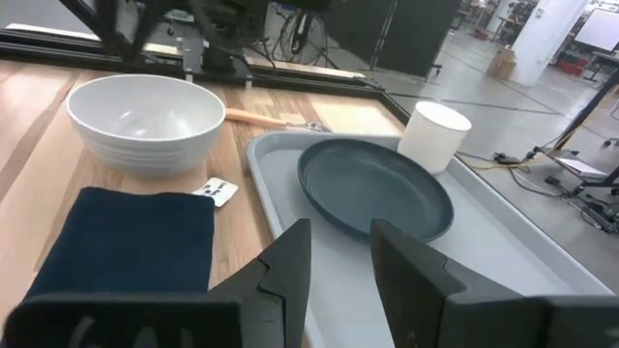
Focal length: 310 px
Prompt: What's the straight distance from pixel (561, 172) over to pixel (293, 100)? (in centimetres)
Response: I'd say 325.4 centimetres.

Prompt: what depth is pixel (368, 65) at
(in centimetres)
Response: I'd say 397.8 centimetres.

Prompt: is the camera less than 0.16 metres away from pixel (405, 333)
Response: Yes.

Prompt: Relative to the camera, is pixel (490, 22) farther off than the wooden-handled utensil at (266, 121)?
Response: Yes.

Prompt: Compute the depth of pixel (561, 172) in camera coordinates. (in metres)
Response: It's roughly 2.873 metres from the lens.

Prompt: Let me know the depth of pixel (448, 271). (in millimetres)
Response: Roughly 68 millimetres from the viewpoint.

